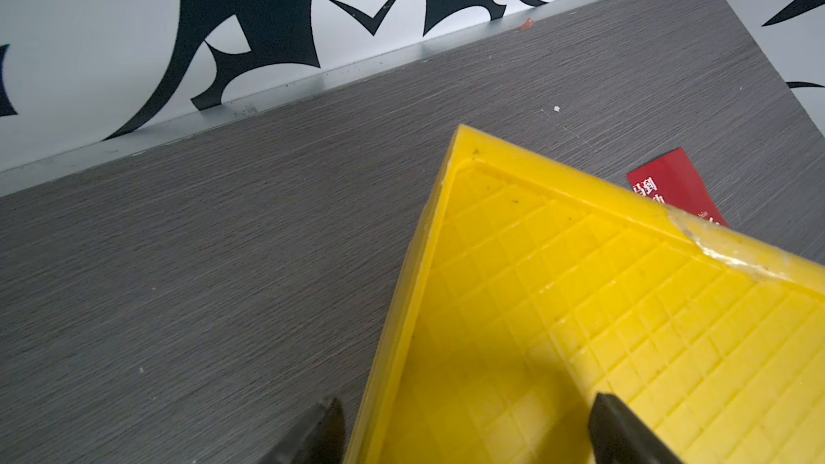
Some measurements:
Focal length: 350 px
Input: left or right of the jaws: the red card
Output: Hmm, right.
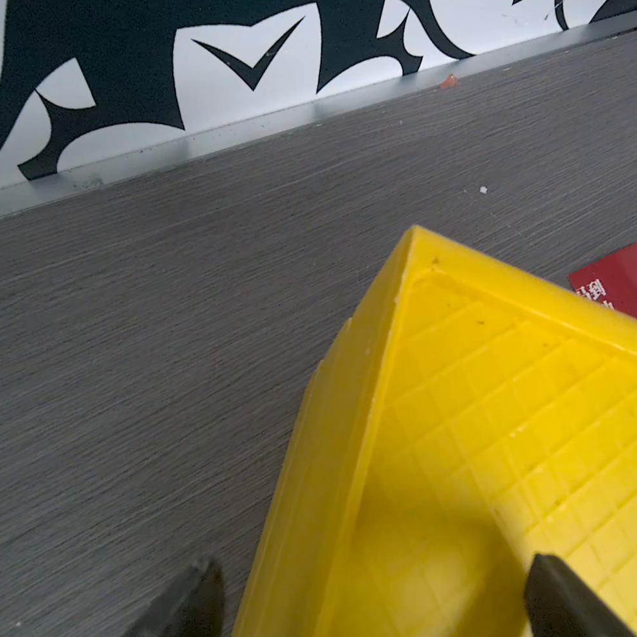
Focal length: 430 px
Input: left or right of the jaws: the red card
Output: Hmm, right.
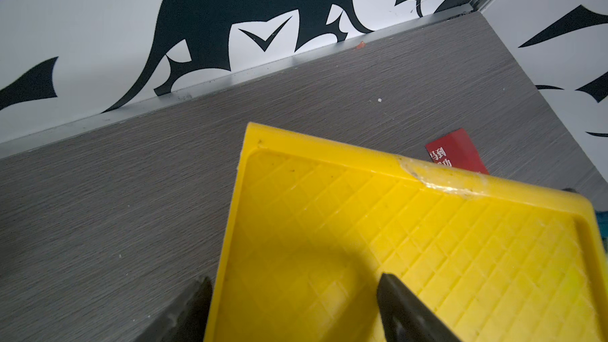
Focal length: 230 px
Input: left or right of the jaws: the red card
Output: Hmm, right.
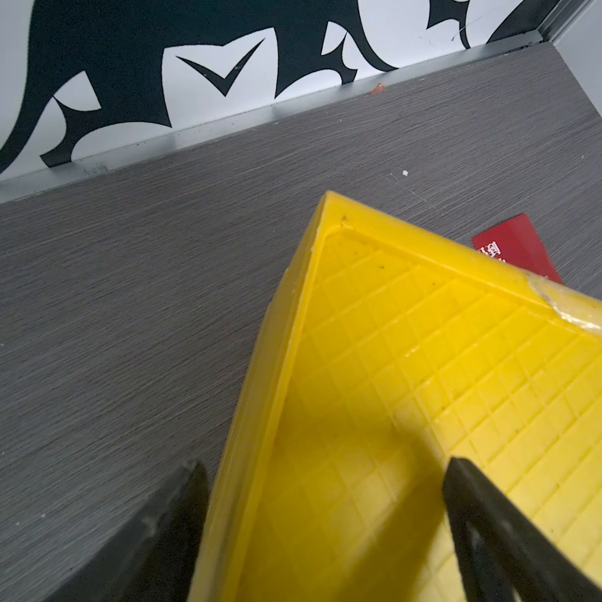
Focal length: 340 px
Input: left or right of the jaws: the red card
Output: Hmm, right.
